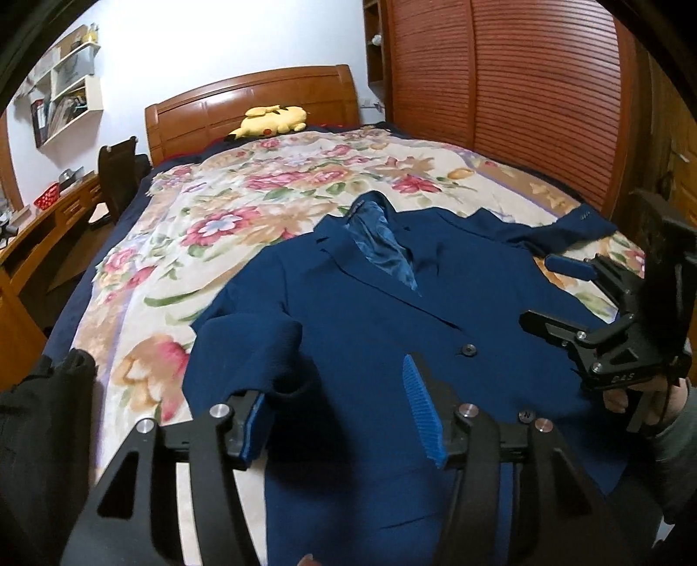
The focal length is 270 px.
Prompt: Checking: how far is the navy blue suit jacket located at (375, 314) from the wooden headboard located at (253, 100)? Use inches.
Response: 67.5

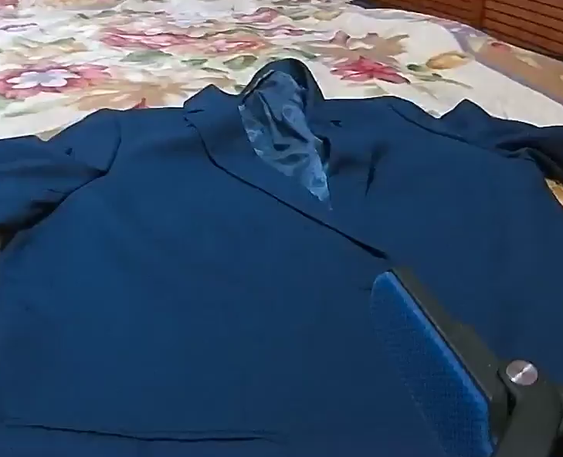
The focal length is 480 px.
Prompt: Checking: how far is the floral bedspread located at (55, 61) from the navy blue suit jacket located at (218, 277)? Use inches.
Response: 25.0

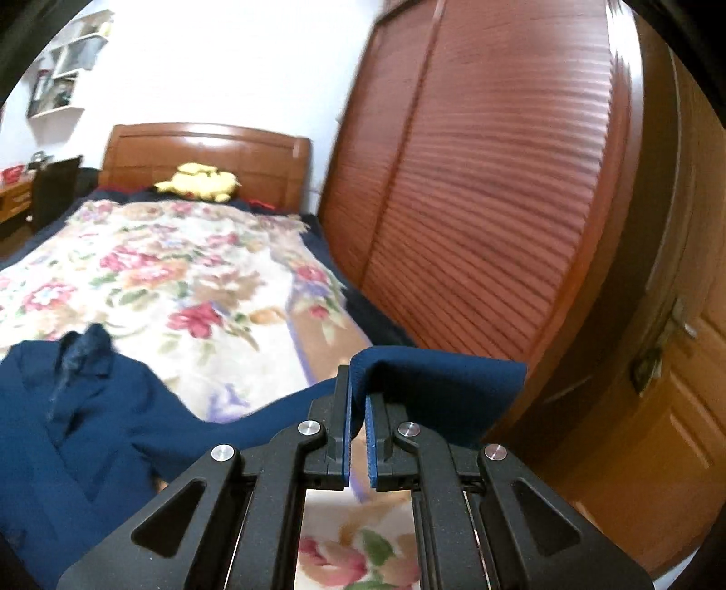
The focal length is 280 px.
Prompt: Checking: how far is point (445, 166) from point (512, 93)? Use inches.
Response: 10.4

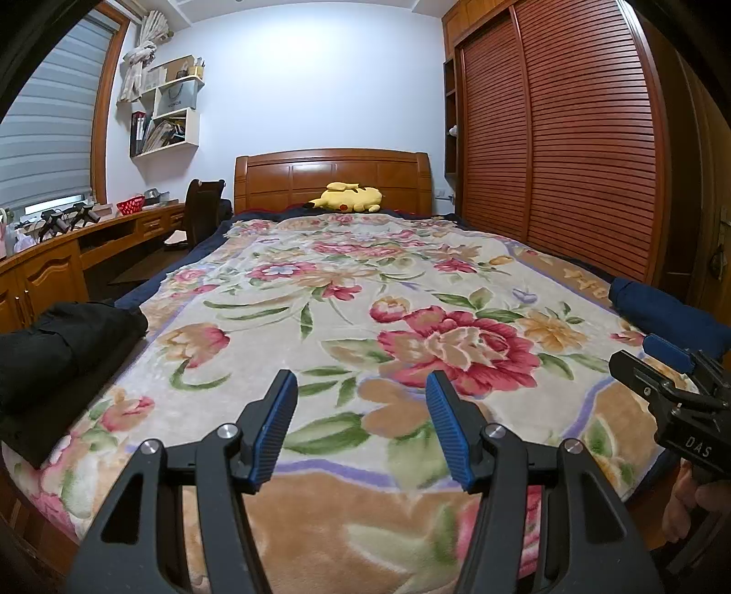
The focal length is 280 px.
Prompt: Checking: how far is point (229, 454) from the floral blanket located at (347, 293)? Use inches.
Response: 22.8

